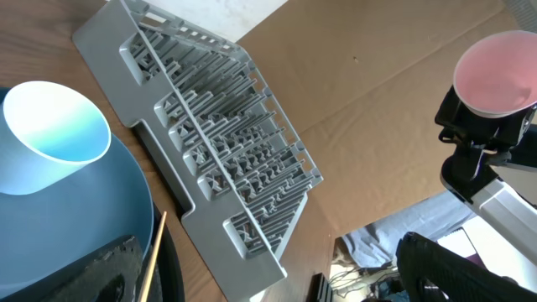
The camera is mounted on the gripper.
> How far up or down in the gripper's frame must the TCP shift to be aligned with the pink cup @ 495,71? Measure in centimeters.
up: 2.8 cm
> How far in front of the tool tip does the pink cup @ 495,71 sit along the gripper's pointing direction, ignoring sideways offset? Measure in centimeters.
18.8 cm
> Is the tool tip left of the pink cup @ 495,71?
yes
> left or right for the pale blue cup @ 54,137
left
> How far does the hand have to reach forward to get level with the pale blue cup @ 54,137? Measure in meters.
0.166 m
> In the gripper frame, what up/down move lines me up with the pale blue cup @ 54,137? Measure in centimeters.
down: 3.0 cm
